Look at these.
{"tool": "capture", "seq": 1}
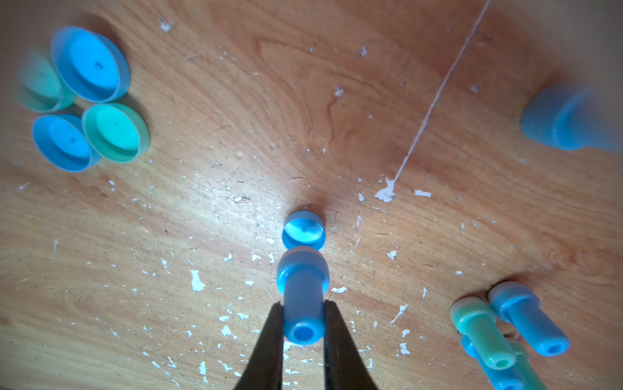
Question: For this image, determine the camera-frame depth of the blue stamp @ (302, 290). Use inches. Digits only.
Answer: 3.6

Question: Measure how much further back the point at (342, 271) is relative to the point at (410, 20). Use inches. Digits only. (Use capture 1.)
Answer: 2.3

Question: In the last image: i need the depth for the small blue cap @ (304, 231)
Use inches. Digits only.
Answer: 5.0

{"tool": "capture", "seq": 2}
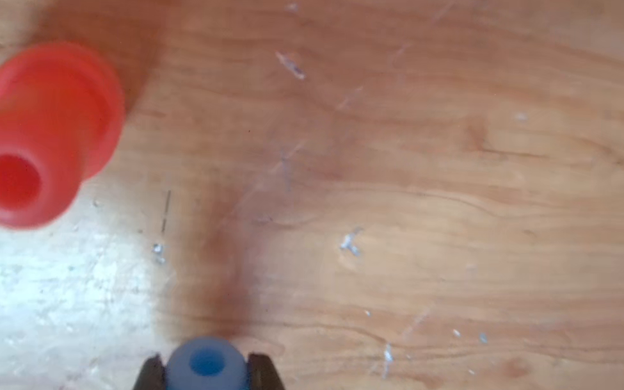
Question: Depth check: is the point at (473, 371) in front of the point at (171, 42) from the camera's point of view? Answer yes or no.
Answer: No

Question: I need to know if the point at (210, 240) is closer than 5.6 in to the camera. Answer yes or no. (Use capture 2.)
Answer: Yes

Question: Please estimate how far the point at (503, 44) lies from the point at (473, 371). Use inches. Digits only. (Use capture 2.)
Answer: 3.9

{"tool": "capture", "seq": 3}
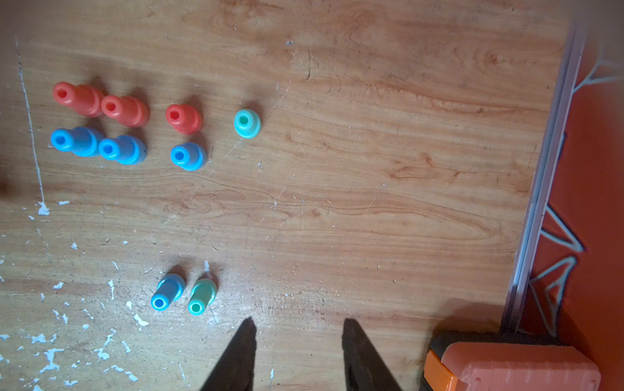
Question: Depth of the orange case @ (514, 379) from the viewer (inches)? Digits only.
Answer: 10.6

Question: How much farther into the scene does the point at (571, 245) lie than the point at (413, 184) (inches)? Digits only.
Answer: 2.3

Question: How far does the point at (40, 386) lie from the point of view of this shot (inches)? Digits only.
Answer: 9.9

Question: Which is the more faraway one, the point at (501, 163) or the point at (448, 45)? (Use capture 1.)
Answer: point at (501, 163)

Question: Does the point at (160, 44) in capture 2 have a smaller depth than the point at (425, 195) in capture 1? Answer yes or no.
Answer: Yes

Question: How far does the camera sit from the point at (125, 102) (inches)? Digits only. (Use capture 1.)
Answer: 4.2

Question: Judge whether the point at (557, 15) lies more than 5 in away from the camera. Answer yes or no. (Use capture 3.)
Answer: Yes

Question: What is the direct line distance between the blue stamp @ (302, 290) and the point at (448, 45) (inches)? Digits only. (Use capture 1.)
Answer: 4.6

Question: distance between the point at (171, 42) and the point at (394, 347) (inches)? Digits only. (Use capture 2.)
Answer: 4.3

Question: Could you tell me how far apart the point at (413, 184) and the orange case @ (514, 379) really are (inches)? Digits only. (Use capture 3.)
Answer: 8.7

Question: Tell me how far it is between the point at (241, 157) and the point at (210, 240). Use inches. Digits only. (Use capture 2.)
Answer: 0.9

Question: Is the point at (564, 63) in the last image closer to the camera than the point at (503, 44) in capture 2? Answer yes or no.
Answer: No

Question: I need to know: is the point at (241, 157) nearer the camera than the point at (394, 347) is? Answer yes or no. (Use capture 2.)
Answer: Yes

